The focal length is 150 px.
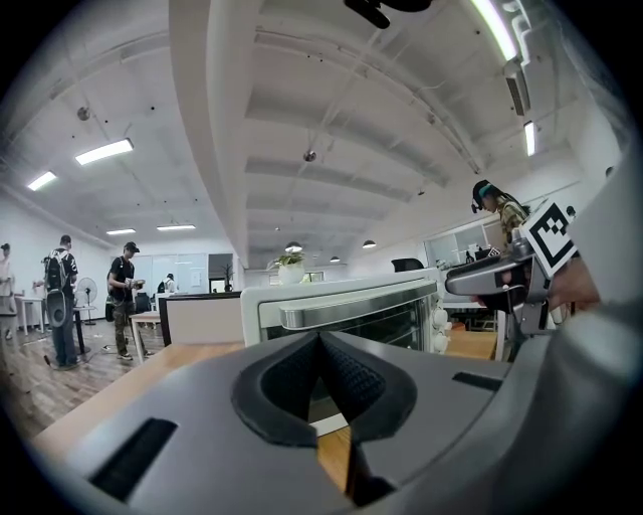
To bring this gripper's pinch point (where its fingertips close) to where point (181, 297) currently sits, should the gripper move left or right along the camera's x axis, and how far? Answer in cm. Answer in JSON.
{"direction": "left", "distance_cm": 72.3}

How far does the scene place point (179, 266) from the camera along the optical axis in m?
3.776

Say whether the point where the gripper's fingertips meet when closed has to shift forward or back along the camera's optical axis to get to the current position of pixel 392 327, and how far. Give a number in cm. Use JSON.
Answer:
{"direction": "forward", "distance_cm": 15.2}

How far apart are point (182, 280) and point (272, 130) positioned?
15.494 ft

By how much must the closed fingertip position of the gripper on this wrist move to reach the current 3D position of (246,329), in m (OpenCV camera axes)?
(-0.089, 0.028, 0.047)

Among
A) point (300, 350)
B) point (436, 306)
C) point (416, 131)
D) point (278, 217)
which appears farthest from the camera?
point (278, 217)

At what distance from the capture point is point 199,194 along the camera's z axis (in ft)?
10.537

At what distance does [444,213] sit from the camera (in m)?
4.342

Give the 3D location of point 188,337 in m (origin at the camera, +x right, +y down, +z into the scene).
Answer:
(-0.668, 0.409, 0.592)

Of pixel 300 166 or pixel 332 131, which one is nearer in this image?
pixel 332 131

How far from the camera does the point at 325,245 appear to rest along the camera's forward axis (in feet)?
21.793

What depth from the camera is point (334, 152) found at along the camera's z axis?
110.39 inches

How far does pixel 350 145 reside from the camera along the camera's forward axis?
263.3 centimetres

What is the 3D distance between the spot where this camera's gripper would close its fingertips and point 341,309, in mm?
50

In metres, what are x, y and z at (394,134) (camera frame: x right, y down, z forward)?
(1.515, -2.449, 2.285)

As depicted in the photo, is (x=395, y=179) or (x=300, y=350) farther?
(x=395, y=179)

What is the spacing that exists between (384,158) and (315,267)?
4704 millimetres

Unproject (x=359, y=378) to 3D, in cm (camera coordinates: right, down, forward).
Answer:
(2.2, 6.2, 6.5)

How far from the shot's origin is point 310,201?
4.381 meters

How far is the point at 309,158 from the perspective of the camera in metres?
2.000

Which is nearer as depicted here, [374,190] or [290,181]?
[290,181]

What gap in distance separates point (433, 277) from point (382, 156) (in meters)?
3.781

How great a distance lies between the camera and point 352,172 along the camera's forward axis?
3460 millimetres

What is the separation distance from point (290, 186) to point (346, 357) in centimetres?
412.7

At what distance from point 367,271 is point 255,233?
4.676 m

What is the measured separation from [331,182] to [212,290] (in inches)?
178.81

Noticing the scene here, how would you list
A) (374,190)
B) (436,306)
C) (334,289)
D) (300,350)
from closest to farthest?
(300,350) → (334,289) → (436,306) → (374,190)
